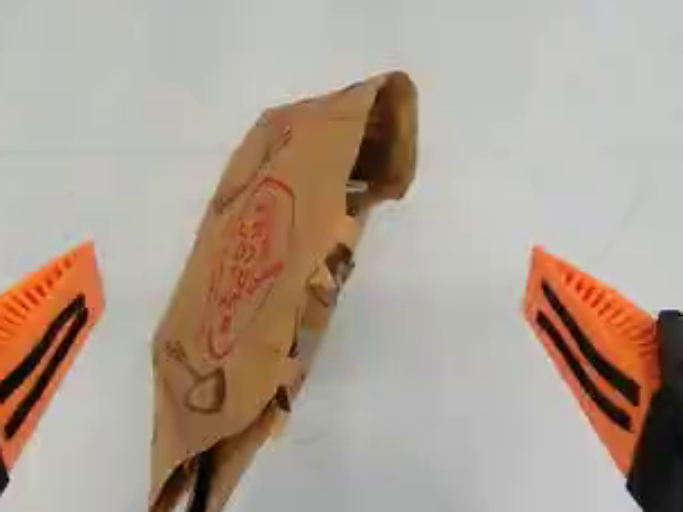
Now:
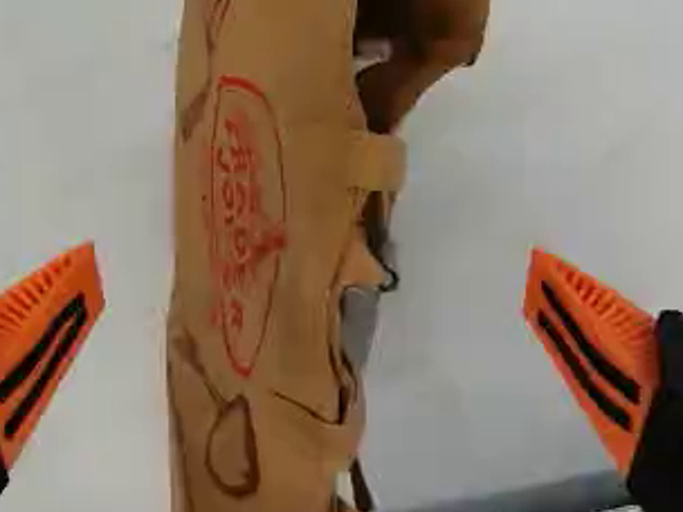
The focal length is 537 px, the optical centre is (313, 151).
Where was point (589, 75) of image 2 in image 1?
[489, 258]
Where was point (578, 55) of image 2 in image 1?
[484, 243]
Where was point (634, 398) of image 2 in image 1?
on the gripper
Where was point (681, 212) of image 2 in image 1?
[533, 374]
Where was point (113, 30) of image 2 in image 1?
[194, 132]
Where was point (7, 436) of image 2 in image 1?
on the gripper
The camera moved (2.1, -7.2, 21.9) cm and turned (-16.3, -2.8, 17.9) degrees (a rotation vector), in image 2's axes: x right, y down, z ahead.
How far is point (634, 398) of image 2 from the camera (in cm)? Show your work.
In image 1: it moves with the camera, so can't triangulate
Depth ≈ 12.1 cm
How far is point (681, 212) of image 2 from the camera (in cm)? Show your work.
In image 1: (533, 374)
Lens distortion: small
Without the rotation = (533, 374) rotated by (16.3, 2.8, -17.9) degrees = (584, 137)
Disparity in x = 584 - 681 = -97 px
Pixels from centre = 584 - 313 = 271 px
Depth = (focal length × move right - pixels from centre × move ahead) / disparity = (537 × 2.1 - 271 × 21.9) / (-97) = (1127.7 - 5934.9) / (-97) = -4807.2 / (-97) = 49.6 cm
